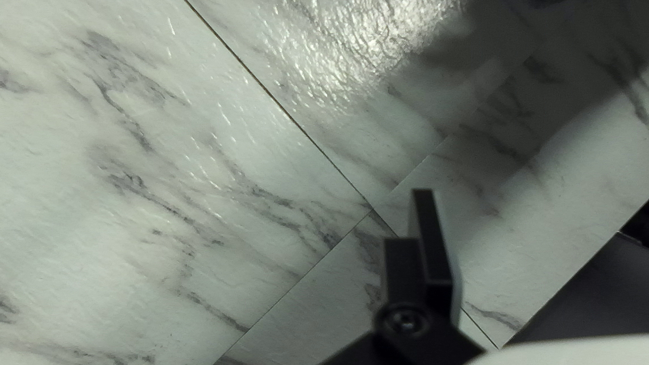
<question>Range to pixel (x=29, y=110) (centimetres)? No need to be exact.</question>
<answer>29 centimetres.</answer>
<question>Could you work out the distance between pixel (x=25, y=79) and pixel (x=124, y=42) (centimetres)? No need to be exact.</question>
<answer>5 centimetres.</answer>
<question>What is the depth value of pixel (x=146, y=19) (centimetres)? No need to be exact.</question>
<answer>30 centimetres.</answer>
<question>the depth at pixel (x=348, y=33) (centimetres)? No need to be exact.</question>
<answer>33 centimetres.</answer>
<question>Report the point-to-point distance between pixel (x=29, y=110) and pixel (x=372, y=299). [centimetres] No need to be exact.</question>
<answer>22 centimetres.</answer>
